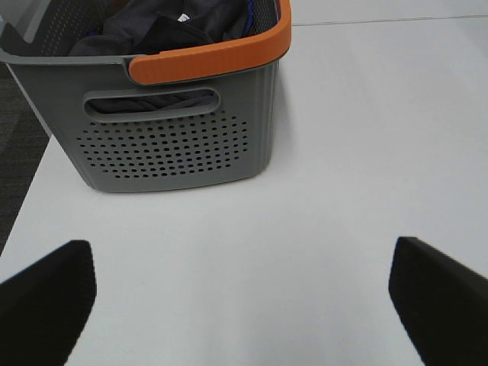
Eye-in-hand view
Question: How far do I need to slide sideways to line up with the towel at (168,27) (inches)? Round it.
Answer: 4 in to the left.

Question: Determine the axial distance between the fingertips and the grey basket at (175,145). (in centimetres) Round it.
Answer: 27 cm.

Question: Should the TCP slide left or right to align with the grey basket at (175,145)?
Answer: Left.

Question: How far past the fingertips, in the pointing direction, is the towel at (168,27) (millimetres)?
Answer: 428 mm.

